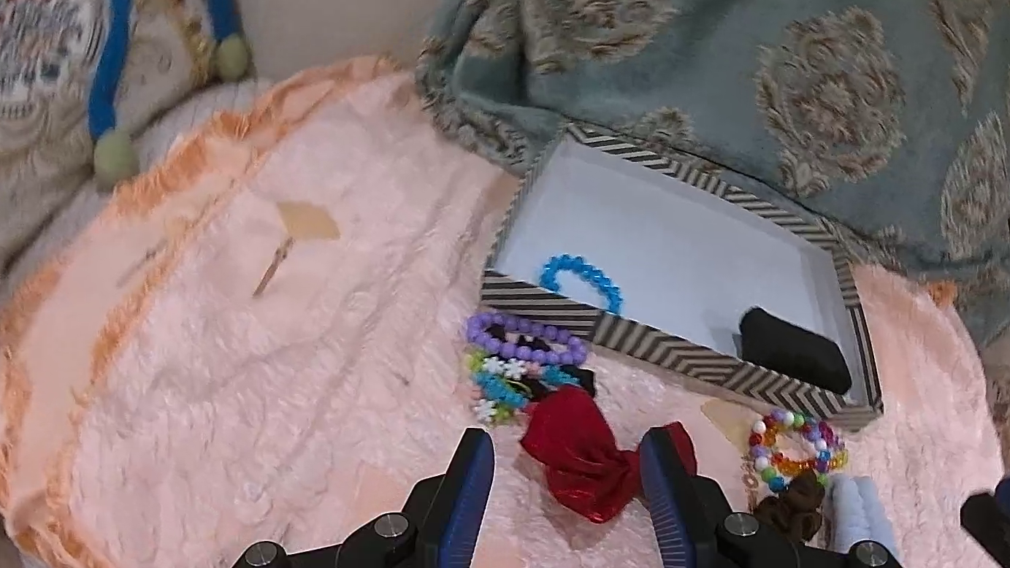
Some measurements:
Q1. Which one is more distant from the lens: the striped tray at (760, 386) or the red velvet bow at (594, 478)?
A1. striped tray

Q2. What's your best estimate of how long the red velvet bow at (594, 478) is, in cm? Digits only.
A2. 7.0

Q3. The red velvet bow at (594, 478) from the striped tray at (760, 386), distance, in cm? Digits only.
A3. 14.9

